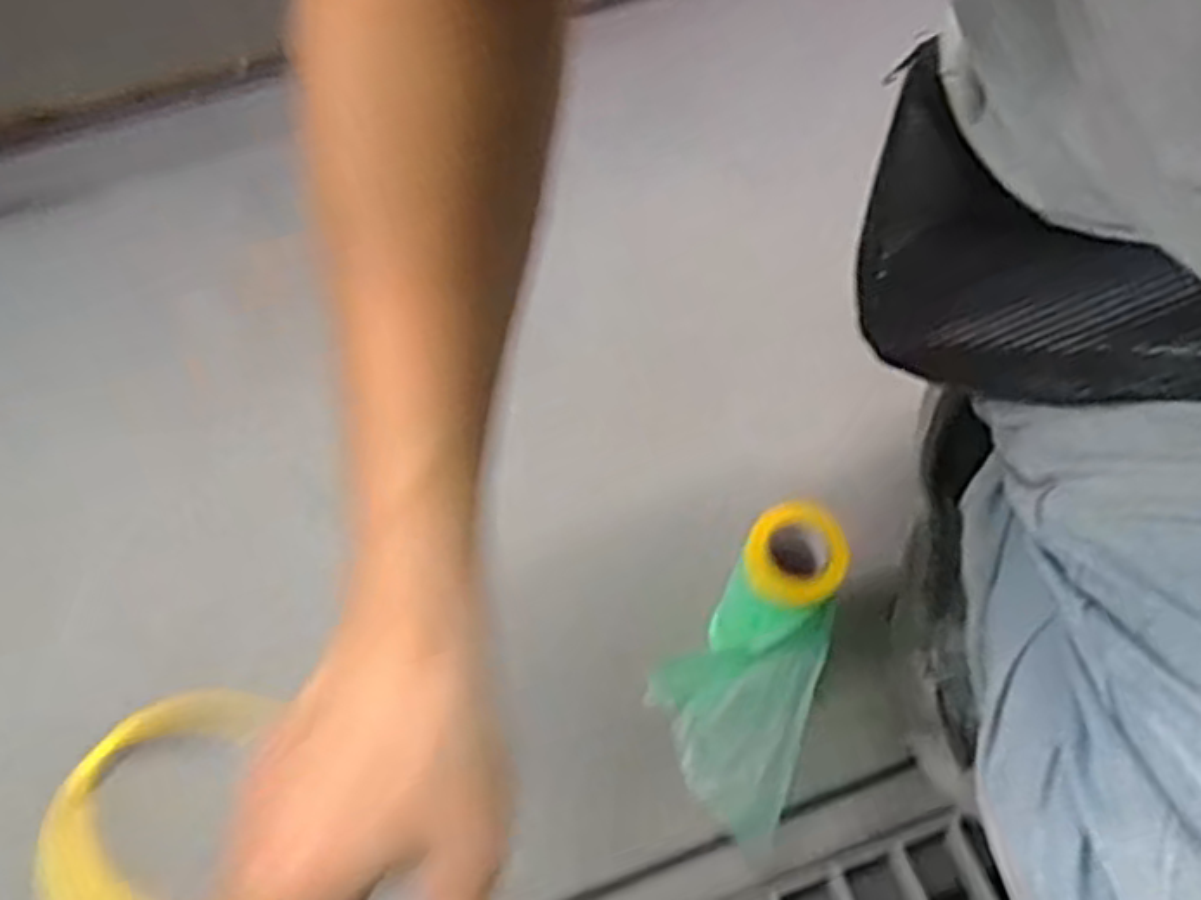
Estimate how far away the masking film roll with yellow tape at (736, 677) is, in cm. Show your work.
Endpoints: (820, 506), (729, 833)
Actual span: about 18.9 cm
Span in pixels = sqrt((820 - 729)^2 + (833 - 506)^2) = 339 px
Focal length: about 1110 px
Distance from the camera = focal length * actual span / span in pixels = 1110 * 18.9 / 339 = 61.9 cm
